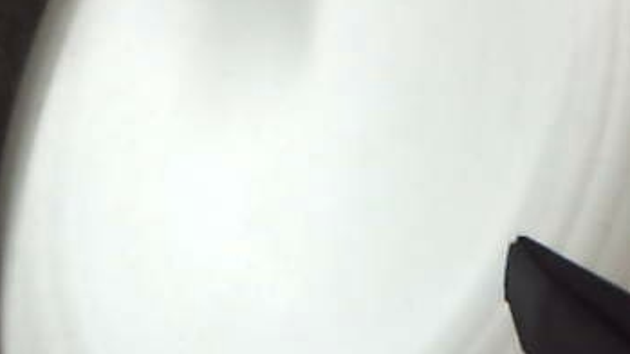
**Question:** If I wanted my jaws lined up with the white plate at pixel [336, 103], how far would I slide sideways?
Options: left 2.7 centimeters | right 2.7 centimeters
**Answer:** right 2.7 centimeters

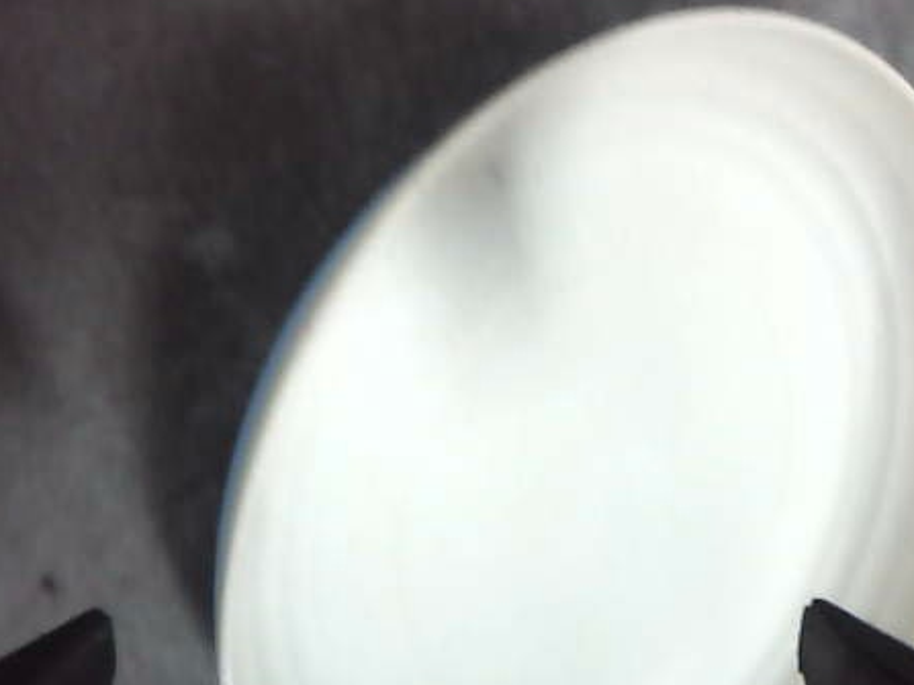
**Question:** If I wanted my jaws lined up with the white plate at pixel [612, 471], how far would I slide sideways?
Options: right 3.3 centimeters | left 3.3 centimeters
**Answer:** right 3.3 centimeters

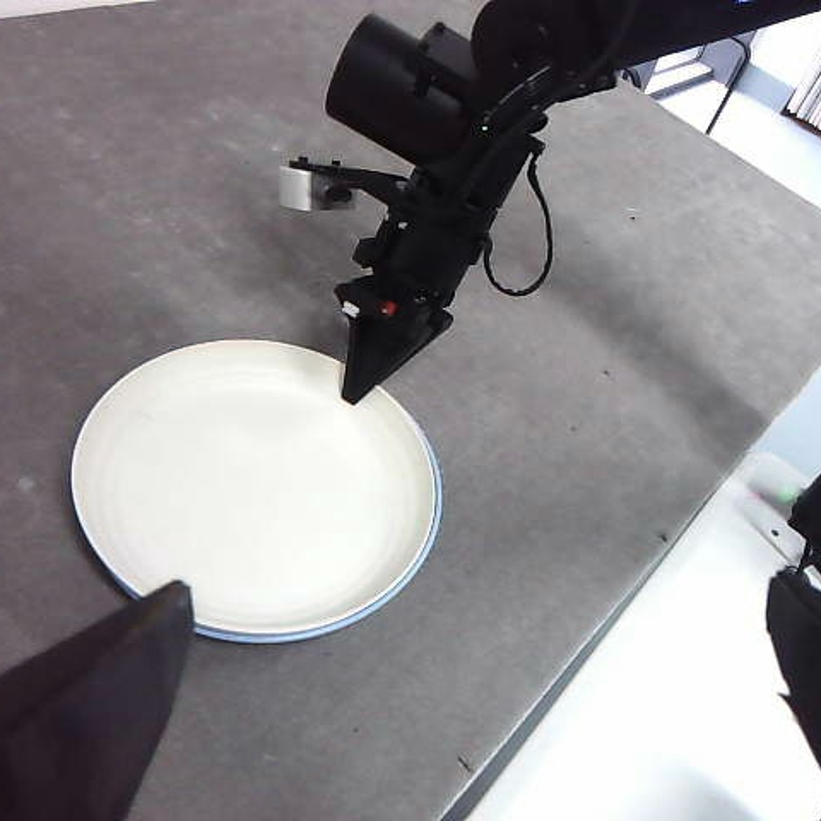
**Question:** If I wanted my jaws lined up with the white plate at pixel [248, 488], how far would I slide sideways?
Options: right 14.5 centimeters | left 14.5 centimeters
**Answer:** left 14.5 centimeters

